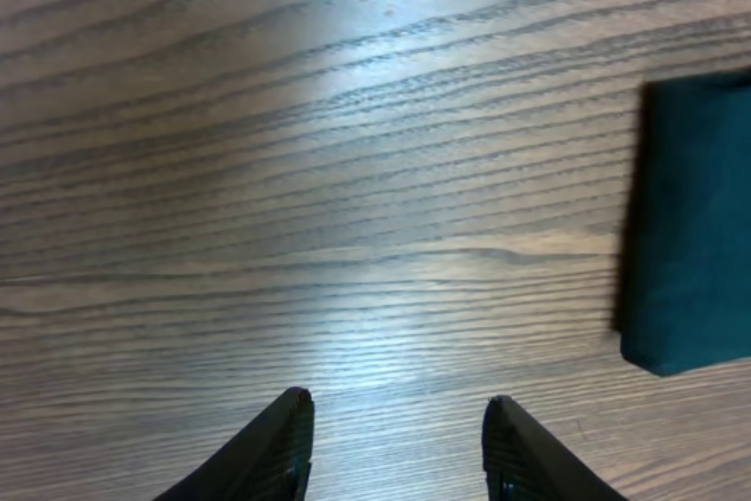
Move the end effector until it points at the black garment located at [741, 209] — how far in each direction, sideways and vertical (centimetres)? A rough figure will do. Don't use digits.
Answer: right by fifteen centimetres, then up by zero centimetres
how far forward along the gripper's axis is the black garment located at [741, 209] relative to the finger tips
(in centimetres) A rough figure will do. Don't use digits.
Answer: twelve centimetres
